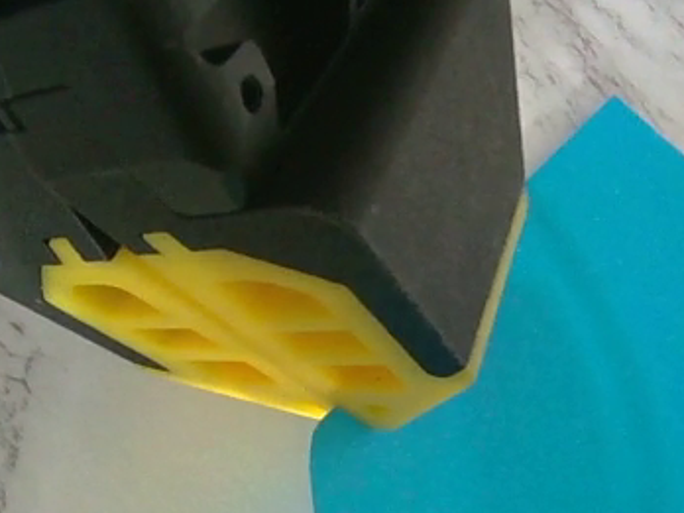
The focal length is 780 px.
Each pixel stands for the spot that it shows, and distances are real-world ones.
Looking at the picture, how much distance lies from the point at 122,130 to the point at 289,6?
0.03 m

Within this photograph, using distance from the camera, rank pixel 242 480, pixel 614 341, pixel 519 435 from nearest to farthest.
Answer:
pixel 242 480 → pixel 519 435 → pixel 614 341

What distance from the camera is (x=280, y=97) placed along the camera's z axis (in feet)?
0.24

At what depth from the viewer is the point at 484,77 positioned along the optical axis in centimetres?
9.3

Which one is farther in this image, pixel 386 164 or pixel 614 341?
pixel 614 341

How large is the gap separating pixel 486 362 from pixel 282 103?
0.10m

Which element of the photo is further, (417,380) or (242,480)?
(242,480)

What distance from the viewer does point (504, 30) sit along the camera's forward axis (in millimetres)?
100

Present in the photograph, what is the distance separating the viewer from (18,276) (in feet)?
0.29

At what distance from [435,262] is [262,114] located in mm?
26

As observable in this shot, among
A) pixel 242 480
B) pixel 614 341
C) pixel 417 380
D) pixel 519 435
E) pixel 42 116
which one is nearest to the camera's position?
pixel 42 116

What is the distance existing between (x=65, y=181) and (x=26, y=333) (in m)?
0.07

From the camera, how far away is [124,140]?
0.06m

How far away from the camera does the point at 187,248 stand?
7.1cm

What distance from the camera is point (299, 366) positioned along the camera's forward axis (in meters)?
0.10

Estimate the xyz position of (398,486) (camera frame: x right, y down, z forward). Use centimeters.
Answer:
(1.0, 4.2, 13.7)

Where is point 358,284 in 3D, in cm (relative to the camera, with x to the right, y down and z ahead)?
(0.1, 0.3, 7.1)

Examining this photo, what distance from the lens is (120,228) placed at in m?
0.07

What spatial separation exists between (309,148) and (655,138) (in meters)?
0.17

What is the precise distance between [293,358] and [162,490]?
45 mm

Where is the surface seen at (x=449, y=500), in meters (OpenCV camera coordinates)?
(0.020, 0.045, 0.139)

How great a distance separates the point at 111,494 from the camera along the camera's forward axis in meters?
0.12
